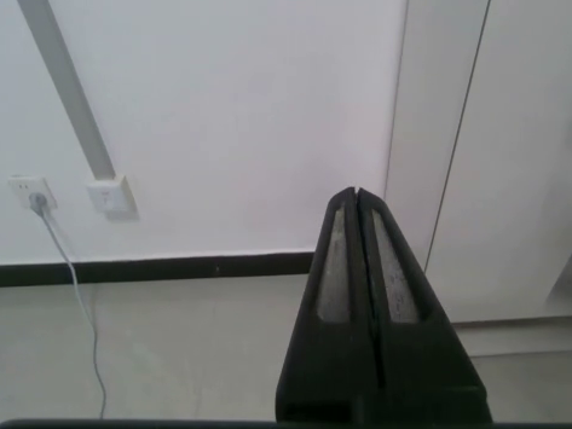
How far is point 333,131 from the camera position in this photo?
725 mm

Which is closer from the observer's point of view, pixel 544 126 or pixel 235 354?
pixel 544 126

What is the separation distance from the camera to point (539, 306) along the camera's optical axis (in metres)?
0.670

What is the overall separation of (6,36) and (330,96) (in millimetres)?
507

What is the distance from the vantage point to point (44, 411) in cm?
72.2

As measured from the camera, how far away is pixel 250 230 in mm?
860

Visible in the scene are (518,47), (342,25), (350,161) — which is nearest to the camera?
(518,47)

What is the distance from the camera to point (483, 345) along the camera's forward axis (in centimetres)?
77.4

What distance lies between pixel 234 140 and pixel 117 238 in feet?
1.138

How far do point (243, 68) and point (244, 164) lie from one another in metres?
0.180

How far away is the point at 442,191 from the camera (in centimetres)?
49.5

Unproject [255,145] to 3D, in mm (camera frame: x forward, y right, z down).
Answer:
(744, -57, -128)

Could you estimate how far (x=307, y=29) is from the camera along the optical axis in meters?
0.626

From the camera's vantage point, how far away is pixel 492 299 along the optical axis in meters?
0.646

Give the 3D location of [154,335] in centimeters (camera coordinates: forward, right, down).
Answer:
(84.3, -27.5, 25.3)

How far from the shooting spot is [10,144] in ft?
2.430

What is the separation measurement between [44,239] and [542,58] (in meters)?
0.936

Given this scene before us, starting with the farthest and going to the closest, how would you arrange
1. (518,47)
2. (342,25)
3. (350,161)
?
(350,161)
(342,25)
(518,47)

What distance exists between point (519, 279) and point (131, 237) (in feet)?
2.494

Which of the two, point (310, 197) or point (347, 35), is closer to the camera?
point (347, 35)

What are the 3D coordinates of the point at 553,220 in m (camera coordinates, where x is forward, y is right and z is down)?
(0.535, 0.386, 0.009)

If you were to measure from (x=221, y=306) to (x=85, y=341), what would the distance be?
280 millimetres
